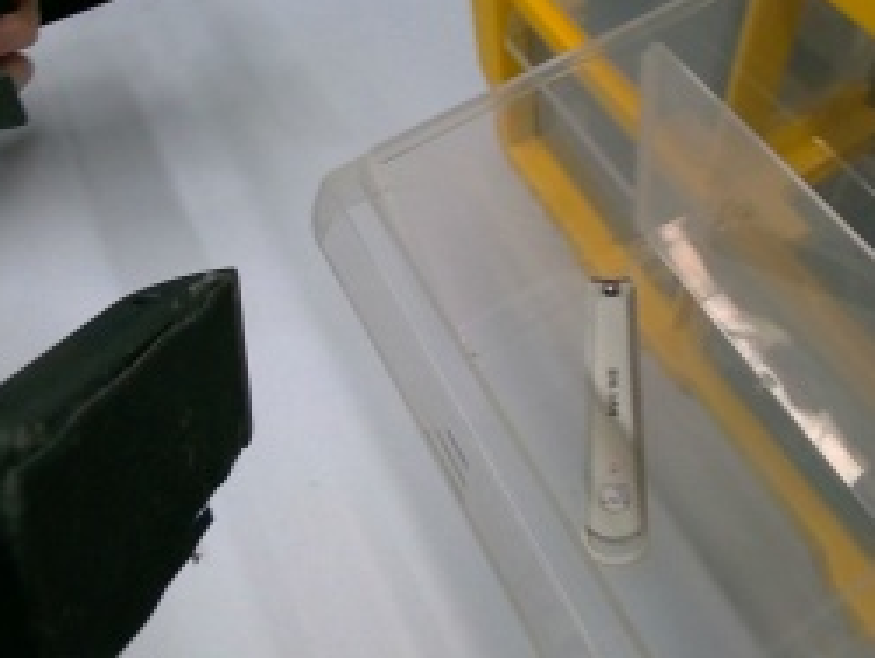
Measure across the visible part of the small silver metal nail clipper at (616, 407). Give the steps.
Physical size ≈ 6.8 cm
Endpoints: (616, 278), (616, 561)
Size in pixels = 561 - 278 = 283 px
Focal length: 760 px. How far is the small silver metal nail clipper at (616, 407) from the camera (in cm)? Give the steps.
Distance from the camera = focal length * physical size / size in pixels = 760 * 6.8 / 283 = 18.3 cm
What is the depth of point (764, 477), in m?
0.297
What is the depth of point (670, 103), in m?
0.167
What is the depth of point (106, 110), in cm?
42.0
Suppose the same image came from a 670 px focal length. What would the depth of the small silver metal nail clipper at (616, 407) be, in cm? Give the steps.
Distance from the camera = focal length * physical size / size in pixels = 670 * 6.8 / 283 = 16.1 cm
